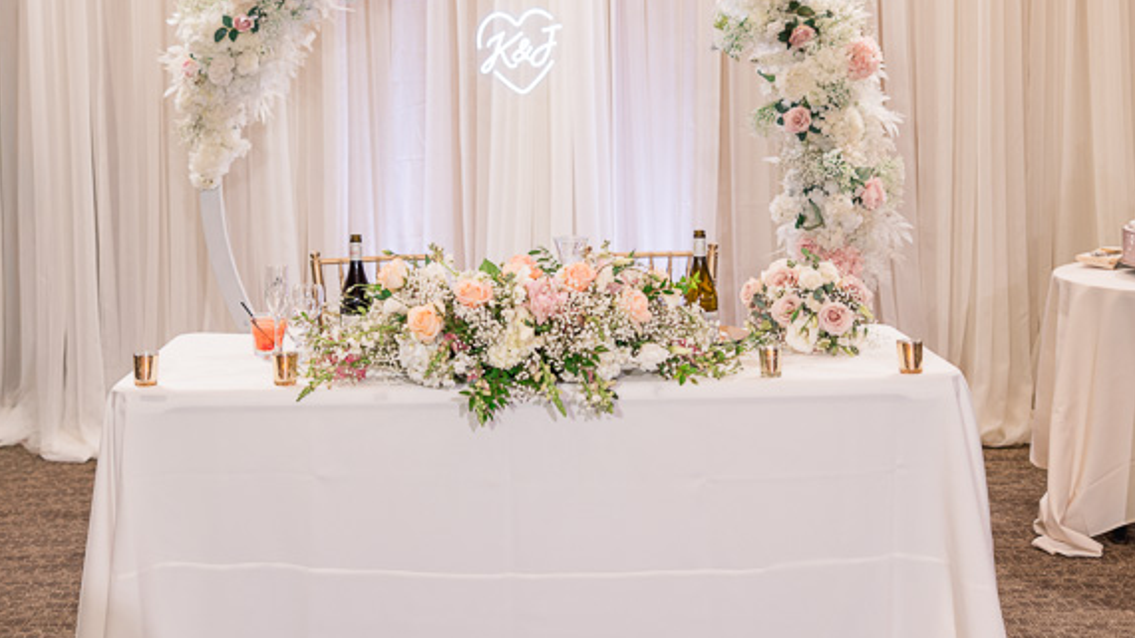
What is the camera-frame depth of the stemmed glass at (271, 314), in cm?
316.2
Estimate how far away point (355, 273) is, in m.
3.156
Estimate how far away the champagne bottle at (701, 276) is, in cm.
324.8
